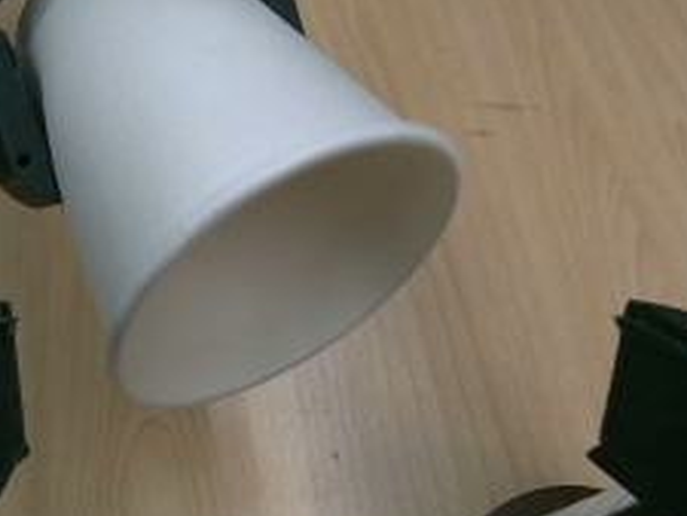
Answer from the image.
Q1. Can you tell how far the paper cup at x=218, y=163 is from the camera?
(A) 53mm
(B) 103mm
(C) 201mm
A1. (B) 103mm

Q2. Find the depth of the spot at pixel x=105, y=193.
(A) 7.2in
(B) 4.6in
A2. (B) 4.6in

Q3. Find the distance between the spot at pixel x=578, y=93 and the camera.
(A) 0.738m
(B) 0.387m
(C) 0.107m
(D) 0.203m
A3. (B) 0.387m

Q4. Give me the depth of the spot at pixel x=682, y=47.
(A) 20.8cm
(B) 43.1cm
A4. (B) 43.1cm

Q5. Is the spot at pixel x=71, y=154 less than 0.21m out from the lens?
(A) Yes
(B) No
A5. (A) Yes

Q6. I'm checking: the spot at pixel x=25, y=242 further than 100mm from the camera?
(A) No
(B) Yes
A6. (B) Yes

